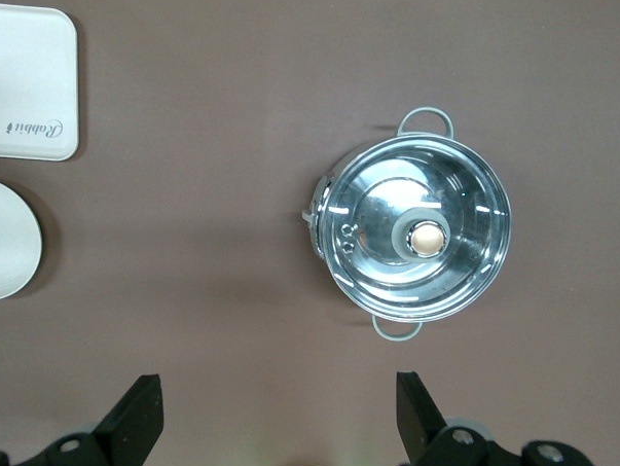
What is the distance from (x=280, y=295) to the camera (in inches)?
25.77

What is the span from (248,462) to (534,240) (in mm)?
620

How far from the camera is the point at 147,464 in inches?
27.64

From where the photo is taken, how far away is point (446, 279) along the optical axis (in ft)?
1.846

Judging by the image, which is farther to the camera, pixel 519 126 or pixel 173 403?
pixel 173 403

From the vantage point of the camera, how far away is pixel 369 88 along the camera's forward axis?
0.604m

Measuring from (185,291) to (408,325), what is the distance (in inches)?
14.72

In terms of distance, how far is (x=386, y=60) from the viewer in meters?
0.597

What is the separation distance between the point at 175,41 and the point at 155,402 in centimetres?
58.6

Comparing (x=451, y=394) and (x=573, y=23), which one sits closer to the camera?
(x=573, y=23)

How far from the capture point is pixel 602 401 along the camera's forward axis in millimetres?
686

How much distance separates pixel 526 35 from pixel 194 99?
507mm

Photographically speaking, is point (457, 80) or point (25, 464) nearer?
point (25, 464)

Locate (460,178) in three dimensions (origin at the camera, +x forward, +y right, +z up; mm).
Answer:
(551, 207, 75)

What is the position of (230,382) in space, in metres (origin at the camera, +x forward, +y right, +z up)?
(0.678, -0.136, -0.256)

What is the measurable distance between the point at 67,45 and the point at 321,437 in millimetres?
754

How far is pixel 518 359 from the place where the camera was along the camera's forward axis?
0.673 m

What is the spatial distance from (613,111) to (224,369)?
743 mm

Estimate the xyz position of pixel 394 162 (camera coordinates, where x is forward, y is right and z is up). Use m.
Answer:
(0.579, 0.122, 0.103)

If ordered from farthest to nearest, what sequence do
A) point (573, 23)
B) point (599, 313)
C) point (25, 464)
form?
point (599, 313), point (573, 23), point (25, 464)

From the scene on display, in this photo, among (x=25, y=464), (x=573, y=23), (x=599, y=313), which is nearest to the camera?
(x=25, y=464)

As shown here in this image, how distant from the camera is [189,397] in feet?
2.239

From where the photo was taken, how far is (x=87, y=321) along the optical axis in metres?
0.660
